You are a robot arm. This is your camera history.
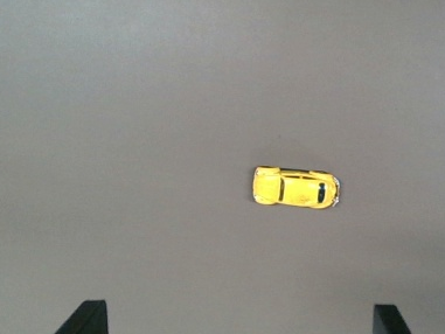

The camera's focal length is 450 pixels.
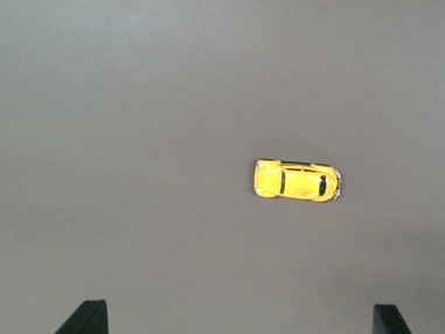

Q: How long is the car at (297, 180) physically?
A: 10.9 centimetres
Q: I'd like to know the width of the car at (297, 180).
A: 4.6 centimetres
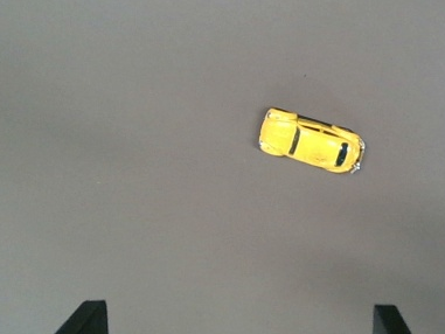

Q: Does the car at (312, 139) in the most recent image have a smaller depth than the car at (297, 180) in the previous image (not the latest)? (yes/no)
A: Yes
